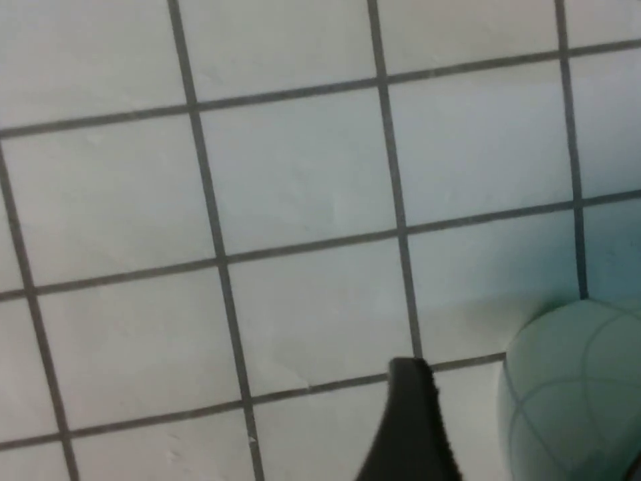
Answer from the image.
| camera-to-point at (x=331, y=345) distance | 15.4 cm |
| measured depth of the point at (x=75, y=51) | 13.7 cm |
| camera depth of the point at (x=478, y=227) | 15.2 cm |
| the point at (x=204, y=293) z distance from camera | 14.8 cm |
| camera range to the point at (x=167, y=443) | 15.4 cm |
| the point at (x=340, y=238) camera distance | 14.9 cm |
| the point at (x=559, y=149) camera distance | 15.1 cm |
